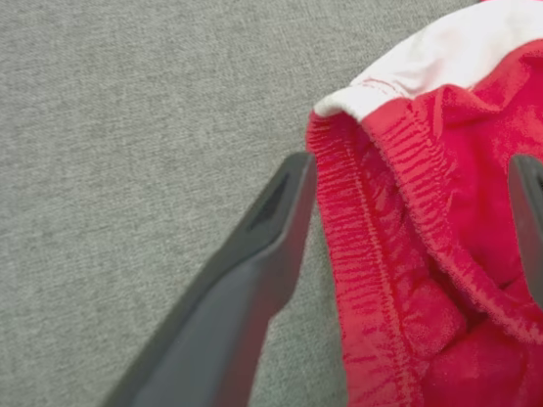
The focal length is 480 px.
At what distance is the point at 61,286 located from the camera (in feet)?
0.509

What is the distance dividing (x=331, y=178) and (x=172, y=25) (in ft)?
0.273

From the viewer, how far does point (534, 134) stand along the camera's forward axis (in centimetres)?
13.7

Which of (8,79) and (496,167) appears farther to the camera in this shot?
(8,79)

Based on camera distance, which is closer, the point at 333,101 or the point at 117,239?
the point at 333,101

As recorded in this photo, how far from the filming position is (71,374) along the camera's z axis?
150 mm

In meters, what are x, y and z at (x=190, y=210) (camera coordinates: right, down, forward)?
(-0.024, 0.002, 0.159)

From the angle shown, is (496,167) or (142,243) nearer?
(496,167)

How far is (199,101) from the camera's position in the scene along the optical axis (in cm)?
16.8

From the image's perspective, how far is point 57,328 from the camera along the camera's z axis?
153 millimetres

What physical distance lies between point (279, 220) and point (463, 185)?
2.98 inches

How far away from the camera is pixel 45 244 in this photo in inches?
6.24

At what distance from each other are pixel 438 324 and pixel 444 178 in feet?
0.135

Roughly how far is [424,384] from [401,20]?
5.14 inches

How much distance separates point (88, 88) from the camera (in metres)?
0.171

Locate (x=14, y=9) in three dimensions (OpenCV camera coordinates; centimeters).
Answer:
(-8.8, -6.8, 18.1)

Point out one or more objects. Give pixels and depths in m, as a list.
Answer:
- waistband (442, 239): 0.124 m

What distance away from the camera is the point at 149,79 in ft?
0.562
